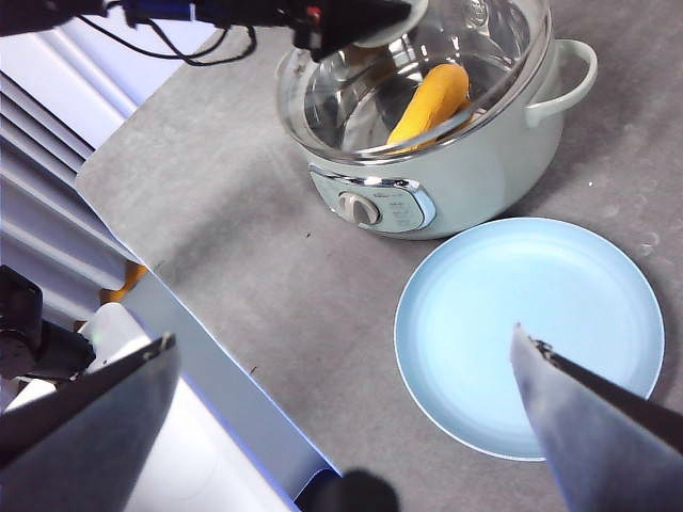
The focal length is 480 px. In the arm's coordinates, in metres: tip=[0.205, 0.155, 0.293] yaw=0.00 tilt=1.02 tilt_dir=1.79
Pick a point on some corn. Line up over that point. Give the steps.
Corn: at (429, 101)
Spot straight below the gripper: (475, 500)
Error right in the image ≈ 0.016 m (as if seen from straight overhead; perspective puts the point's pixel left of the landing spot)
Error up in the image ≈ 0.323 m
Image right, in the arm's axes = (cos(yaw), sin(yaw)) = (cos(0.00), sin(0.00)) = (1.000, 0.000)
Image up, in the arm's axes = (-sin(yaw), cos(yaw)) = (0.000, 1.000)
Move = error right × image right + error up × image up = 0.016 × (1.000, 0.000) + 0.323 × (0.000, 1.000) = (0.016, 0.323) m
Target = tip + move = (0.205, 0.155) + (0.016, 0.323) = (0.221, 0.478) m
Length of the move = √(0.016² + 0.323²) = 0.323 m
Already lined up (within 0.02 m)? 0.323 ≥ 0.02, so no
